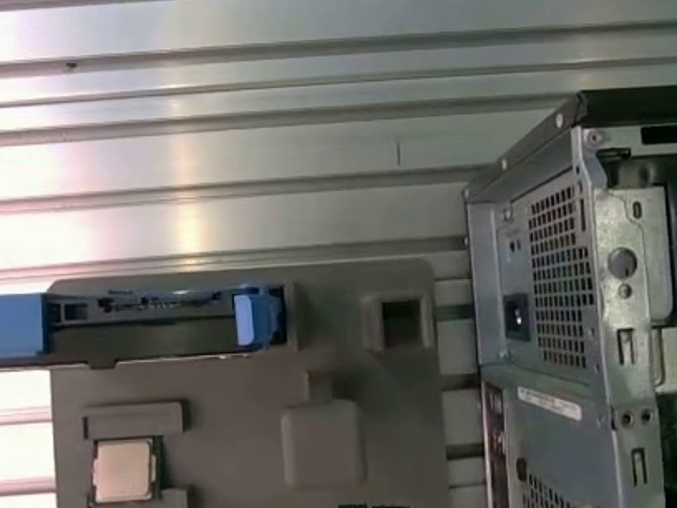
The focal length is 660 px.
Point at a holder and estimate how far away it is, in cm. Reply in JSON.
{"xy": [349, 374], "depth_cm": 37.1}
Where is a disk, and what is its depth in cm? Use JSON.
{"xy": [108, 324], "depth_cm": 22.1}
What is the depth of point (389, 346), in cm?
36.2
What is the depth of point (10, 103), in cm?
38.4
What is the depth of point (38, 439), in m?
0.373
